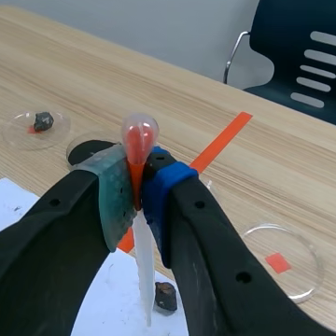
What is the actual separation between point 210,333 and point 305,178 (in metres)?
0.45

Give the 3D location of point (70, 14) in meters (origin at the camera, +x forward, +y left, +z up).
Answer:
(1.171, 0.318, 0.501)

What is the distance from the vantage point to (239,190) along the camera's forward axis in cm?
45.5

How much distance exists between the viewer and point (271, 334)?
0.05m

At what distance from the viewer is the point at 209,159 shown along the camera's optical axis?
0.49 m

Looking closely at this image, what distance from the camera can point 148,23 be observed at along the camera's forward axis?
1.19 meters

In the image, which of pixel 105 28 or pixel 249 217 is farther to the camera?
pixel 105 28

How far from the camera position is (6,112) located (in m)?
0.54

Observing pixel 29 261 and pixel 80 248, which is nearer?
pixel 29 261

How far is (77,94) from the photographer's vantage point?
586mm

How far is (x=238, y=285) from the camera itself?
6.4 centimetres

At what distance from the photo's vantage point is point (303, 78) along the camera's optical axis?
115.6cm

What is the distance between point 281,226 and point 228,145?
0.490ft

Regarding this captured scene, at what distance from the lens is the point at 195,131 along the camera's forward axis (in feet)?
1.77

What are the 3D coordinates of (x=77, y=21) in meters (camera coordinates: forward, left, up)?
(1.187, 0.297, 0.486)

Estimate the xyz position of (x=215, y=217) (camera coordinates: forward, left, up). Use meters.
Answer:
(0.083, -0.011, -0.011)

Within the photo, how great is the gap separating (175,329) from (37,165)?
263 millimetres

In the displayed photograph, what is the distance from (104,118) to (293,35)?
2.416ft

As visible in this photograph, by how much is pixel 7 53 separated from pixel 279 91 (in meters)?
0.84

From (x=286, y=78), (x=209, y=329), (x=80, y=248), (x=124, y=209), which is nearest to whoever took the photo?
(x=209, y=329)

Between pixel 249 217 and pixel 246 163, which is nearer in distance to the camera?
pixel 249 217

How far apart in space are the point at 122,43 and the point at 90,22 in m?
0.12

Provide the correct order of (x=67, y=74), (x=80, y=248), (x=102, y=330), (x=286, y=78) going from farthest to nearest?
(x=286, y=78), (x=67, y=74), (x=102, y=330), (x=80, y=248)
